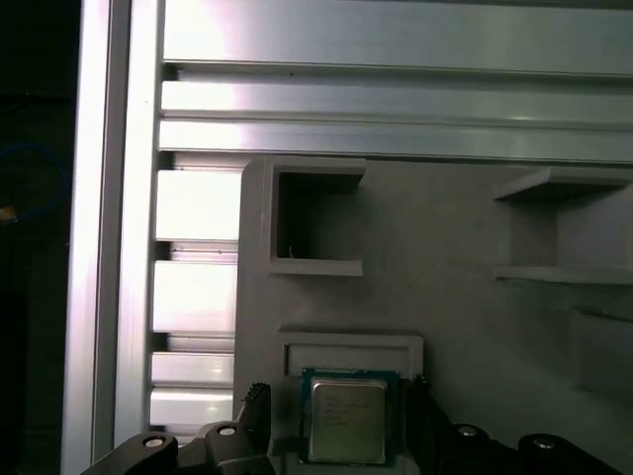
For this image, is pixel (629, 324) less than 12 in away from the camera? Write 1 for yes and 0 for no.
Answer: 1
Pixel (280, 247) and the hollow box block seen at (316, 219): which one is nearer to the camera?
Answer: pixel (280, 247)
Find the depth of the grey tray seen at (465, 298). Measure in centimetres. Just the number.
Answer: 16.6
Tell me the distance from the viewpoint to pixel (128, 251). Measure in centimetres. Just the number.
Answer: 17.3
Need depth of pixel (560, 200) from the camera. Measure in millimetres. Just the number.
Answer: 159
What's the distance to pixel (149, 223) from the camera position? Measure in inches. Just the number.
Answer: 6.8
